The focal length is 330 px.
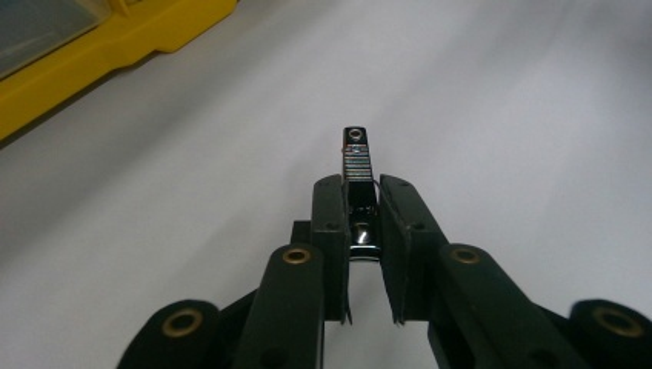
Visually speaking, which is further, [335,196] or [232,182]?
[232,182]

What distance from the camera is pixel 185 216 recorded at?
0.14 m

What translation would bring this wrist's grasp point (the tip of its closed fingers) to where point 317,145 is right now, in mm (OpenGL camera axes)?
(-14, 27, -53)

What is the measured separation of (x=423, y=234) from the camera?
2.90 inches

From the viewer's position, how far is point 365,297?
0.13 meters

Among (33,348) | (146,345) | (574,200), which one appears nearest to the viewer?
(146,345)

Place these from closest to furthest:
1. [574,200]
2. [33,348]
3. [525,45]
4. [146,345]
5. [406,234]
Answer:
[146,345]
[406,234]
[33,348]
[574,200]
[525,45]

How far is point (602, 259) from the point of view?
0.15m

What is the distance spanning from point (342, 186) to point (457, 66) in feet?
0.47

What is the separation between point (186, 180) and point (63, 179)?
5.4cm

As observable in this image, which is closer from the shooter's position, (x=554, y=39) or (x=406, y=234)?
(x=406, y=234)

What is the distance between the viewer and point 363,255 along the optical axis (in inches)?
3.46

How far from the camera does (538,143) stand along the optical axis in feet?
0.58

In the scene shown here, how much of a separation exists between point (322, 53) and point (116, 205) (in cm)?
13.5

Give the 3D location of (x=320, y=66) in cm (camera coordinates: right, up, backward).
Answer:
(-0.3, 6.8, -19.2)

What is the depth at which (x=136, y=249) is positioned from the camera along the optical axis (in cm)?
13.6

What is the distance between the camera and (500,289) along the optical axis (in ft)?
0.19

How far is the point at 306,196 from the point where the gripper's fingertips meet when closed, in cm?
4.4

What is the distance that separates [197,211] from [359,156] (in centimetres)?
8.1

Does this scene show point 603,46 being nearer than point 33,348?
No

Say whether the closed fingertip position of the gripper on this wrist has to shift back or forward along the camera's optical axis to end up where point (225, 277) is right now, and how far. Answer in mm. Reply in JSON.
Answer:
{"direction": "forward", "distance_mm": 20}

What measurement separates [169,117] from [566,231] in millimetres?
199

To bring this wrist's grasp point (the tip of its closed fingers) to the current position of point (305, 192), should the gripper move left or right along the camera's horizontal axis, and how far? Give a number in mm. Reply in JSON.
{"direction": "left", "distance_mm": 19}

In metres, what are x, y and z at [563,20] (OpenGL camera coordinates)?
(0.163, 0.113, -0.227)

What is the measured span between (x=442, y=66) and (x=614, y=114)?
10.0 cm

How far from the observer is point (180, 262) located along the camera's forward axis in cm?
13.5

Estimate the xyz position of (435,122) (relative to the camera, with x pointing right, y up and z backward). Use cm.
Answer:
(5.9, 3.4, -17.9)
